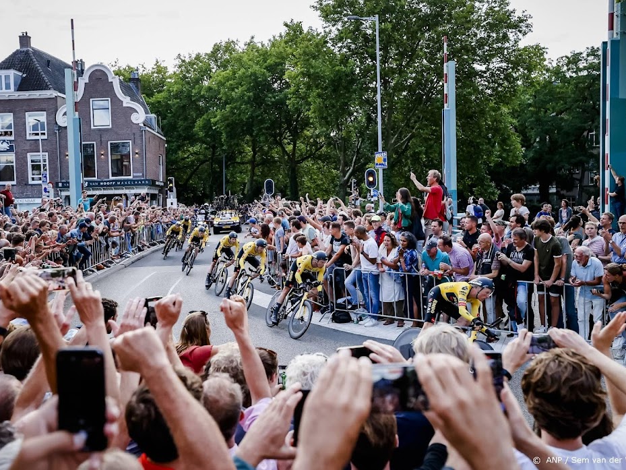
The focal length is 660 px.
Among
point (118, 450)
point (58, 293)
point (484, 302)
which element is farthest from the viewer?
point (484, 302)

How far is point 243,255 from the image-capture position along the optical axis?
14.8 metres

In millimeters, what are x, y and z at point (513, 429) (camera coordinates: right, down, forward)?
(648, 631, 2136)

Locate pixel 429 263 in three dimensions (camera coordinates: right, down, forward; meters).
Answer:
(1.96, 0.49, 11.08)

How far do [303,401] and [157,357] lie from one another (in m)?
1.49

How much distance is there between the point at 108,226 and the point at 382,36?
19.6 m

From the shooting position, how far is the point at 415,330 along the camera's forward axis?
5.35 meters

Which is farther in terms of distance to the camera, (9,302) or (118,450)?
(9,302)

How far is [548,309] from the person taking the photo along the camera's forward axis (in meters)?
10.1

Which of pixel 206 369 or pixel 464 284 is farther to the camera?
pixel 464 284

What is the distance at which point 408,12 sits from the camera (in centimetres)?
3534

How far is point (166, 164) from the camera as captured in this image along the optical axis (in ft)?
214

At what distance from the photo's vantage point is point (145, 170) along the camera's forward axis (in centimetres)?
5240

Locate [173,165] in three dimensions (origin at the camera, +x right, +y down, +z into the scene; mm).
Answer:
(-14035, -6982, 65771)

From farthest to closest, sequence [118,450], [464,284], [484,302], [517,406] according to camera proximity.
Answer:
1. [484,302]
2. [464,284]
3. [517,406]
4. [118,450]

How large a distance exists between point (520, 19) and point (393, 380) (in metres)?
38.0

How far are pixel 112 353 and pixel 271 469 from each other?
94 centimetres

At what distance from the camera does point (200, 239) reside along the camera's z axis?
21534 millimetres

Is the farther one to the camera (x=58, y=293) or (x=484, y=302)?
(x=484, y=302)

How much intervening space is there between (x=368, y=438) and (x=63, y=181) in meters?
51.3

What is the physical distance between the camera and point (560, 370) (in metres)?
2.55

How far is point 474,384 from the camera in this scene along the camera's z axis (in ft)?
4.40

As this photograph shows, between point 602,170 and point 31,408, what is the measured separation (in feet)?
48.0
